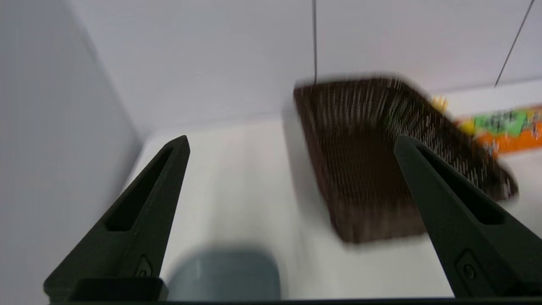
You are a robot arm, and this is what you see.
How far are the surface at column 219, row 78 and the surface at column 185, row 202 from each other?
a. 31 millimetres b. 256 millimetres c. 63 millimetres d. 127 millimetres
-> b. 256 millimetres
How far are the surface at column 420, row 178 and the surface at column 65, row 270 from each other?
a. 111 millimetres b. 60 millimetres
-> a. 111 millimetres
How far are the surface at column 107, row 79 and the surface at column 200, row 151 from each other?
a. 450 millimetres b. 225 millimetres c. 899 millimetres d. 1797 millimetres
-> b. 225 millimetres
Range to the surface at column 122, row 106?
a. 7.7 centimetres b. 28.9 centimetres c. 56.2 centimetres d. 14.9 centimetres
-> c. 56.2 centimetres
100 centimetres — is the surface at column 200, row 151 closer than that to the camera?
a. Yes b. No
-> a. Yes
